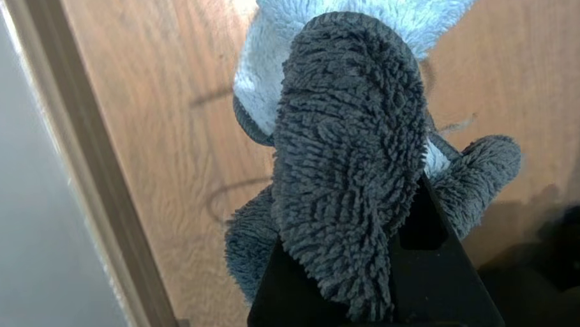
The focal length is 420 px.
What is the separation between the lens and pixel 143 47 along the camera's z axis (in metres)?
0.495

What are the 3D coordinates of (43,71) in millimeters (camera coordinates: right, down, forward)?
(-256, -96, 446)

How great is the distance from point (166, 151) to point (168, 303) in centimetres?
25.3

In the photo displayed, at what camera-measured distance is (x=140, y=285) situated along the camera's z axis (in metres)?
0.580

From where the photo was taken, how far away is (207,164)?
1.822 feet

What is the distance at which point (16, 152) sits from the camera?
42.3 centimetres

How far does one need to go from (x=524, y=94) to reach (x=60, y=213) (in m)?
0.557

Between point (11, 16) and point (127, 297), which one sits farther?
point (127, 297)

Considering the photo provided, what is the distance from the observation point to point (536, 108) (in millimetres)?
495

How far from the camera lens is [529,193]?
54.5 centimetres

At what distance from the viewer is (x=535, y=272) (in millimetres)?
556

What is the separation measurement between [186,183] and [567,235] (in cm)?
50.9

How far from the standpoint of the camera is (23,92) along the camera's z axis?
17.15 inches

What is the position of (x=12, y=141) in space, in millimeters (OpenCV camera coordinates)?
(-268, -22, 419)

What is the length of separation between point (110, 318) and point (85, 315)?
1.84 inches

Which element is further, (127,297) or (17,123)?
(127,297)

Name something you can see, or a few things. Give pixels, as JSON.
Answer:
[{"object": "cloth", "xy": [348, 150]}]
